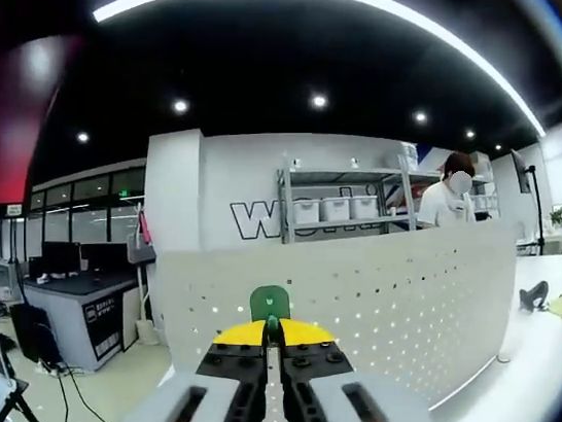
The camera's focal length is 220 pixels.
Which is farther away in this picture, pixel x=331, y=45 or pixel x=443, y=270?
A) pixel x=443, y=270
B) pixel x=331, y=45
B)
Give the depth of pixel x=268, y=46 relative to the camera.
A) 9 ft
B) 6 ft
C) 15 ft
B)
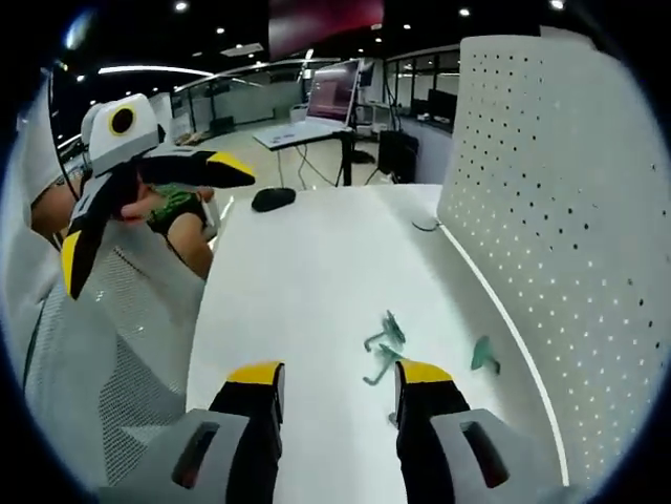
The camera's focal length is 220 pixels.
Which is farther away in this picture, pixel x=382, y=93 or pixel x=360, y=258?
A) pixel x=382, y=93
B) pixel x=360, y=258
A)
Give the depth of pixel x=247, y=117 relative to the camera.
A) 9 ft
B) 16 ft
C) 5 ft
B)
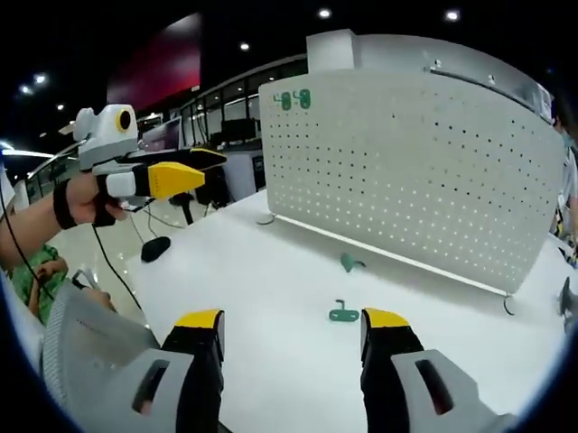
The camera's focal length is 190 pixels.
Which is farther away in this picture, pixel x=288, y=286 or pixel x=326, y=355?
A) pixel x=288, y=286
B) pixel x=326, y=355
A)
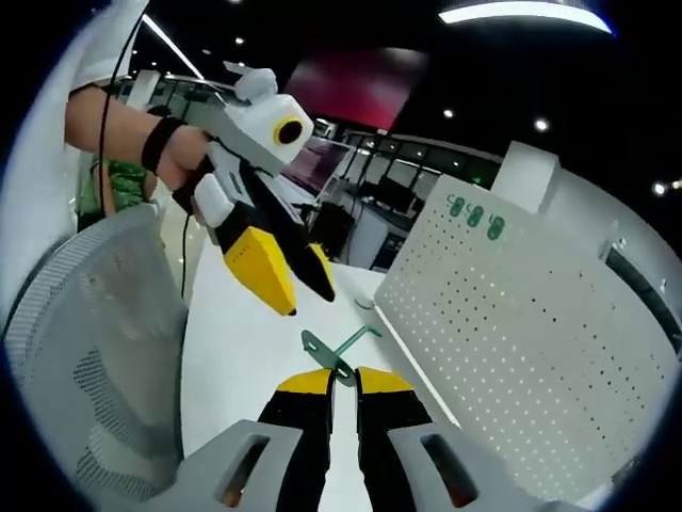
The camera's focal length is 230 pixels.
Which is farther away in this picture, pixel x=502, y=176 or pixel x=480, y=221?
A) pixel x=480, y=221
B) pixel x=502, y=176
B)
